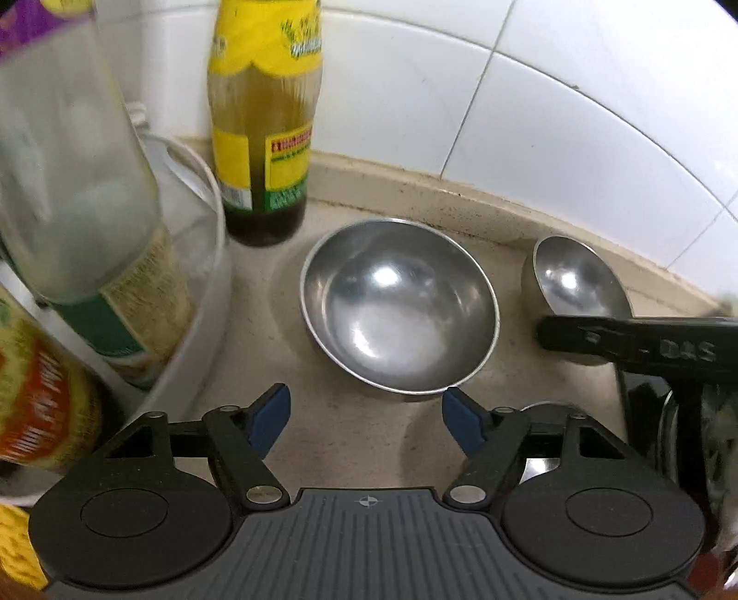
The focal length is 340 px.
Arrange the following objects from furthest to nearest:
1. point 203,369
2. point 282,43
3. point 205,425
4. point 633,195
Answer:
point 633,195
point 203,369
point 282,43
point 205,425

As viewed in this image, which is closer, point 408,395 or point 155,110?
point 408,395

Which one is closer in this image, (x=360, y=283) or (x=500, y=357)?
(x=360, y=283)

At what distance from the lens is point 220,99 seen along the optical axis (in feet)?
0.485

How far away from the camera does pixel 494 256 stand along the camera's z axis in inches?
11.87

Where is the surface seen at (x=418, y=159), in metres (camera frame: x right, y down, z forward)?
(0.043, -0.127, 0.264)

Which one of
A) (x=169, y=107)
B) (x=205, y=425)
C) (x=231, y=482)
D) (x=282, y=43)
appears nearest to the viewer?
(x=231, y=482)

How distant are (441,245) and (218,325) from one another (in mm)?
142

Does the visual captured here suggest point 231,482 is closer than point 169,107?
Yes

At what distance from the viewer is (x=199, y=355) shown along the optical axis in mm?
162

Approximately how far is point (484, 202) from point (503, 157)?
0.145ft

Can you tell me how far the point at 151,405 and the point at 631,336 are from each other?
0.247m

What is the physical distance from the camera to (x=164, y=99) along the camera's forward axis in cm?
21.4

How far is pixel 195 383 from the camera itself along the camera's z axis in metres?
0.168

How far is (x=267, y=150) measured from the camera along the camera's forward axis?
0.585 ft

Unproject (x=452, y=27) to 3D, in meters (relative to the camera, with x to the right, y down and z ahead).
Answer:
(0.057, -0.189, 0.165)

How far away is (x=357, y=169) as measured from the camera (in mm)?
264

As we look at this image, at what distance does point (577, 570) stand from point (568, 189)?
31.2 centimetres

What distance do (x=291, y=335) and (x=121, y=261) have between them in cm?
14.0

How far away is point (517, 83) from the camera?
191 mm

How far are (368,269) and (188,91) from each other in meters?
0.213

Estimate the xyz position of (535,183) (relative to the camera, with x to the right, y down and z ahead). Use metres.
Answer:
(0.149, -0.115, 0.264)

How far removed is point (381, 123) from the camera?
0.239 metres
